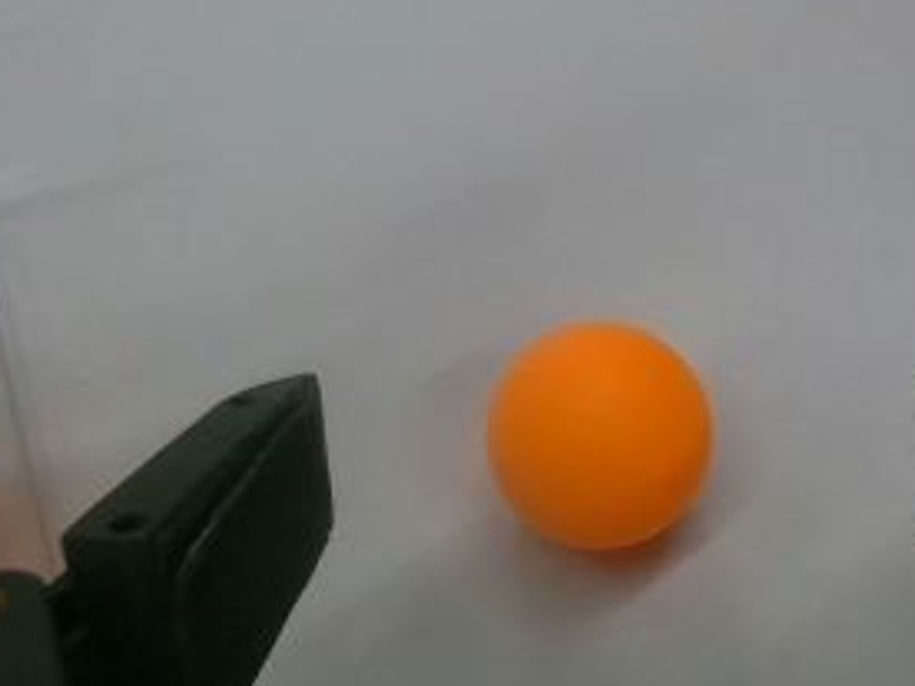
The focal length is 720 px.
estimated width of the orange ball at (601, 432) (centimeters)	3.8
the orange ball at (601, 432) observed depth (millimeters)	115
